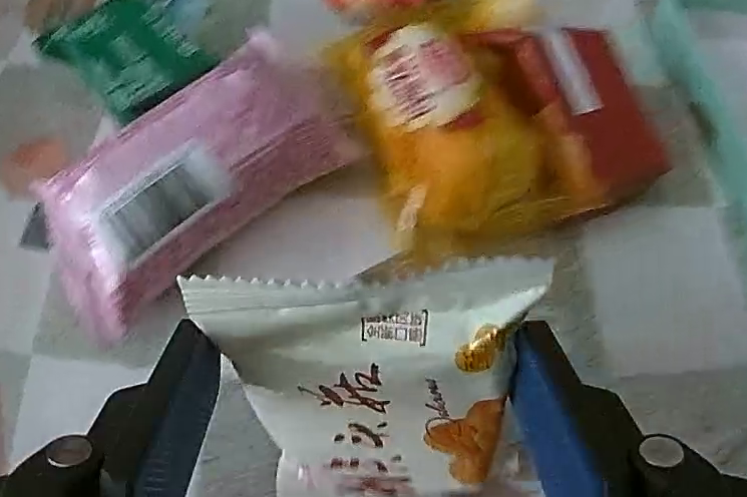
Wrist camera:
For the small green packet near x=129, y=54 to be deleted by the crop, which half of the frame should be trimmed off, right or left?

left

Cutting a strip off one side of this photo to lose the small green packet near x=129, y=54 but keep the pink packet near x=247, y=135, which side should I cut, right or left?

left

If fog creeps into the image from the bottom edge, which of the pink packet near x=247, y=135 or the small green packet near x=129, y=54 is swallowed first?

the pink packet

